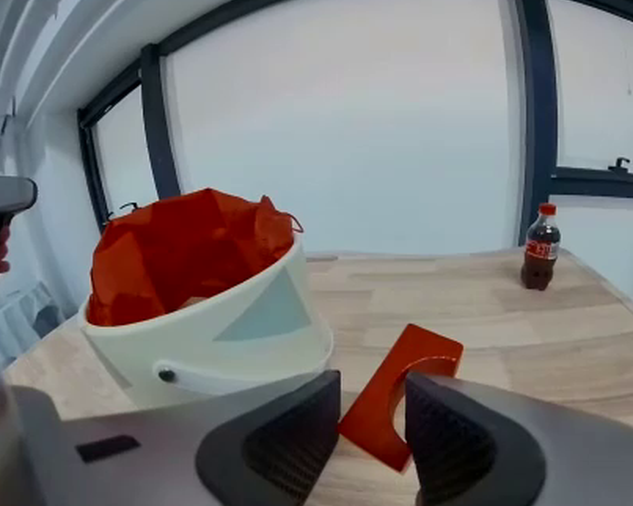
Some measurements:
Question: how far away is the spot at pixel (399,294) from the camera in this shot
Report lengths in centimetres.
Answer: 42.6 cm

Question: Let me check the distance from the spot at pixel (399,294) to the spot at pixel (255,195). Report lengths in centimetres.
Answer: 88.0 cm

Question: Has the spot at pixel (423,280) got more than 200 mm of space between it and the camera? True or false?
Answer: True

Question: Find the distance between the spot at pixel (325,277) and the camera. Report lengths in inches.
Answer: 21.9 in

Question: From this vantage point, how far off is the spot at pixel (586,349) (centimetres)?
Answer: 17.4 cm

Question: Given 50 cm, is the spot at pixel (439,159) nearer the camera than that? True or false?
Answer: False

